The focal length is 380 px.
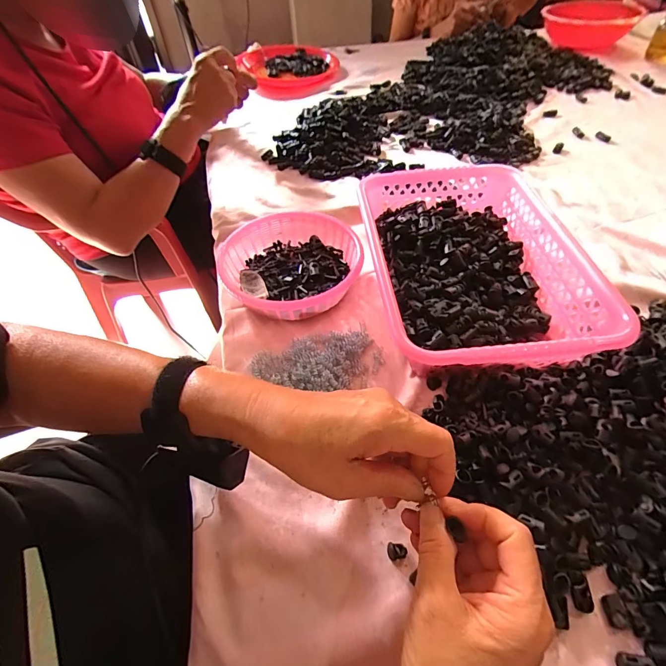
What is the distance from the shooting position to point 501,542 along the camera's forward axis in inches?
8.65

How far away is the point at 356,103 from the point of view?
79.0 cm

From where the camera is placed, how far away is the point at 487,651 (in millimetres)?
189

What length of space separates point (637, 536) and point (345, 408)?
0.247 meters

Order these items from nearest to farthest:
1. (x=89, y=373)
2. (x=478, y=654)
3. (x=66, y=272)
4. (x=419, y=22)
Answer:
(x=478, y=654) < (x=89, y=373) < (x=419, y=22) < (x=66, y=272)

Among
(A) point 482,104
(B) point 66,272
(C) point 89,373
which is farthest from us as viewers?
(B) point 66,272

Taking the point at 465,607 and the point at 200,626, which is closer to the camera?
the point at 465,607

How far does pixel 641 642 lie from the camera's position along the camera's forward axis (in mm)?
251

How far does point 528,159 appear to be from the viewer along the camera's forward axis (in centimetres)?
64.8

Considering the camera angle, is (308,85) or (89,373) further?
(308,85)

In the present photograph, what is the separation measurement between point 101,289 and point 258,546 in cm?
70.8

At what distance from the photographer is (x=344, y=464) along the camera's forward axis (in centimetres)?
22.6

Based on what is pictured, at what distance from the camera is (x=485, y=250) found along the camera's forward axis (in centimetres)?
47.0

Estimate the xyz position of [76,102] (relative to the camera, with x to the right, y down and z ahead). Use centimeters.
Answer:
(-41.2, -37.0, 60.4)

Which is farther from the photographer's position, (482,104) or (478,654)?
(482,104)

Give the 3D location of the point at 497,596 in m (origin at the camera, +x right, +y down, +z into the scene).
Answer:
(0.089, 0.143, 0.205)

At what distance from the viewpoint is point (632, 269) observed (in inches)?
18.62

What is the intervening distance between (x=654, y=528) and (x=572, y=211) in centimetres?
44.5

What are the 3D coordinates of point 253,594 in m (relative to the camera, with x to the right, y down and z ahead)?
(-0.058, 0.193, 0.278)

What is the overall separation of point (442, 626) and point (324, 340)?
0.885 feet

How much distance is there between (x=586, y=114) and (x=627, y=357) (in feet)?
2.152

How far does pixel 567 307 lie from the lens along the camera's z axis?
1.316 feet

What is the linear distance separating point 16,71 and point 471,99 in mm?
760
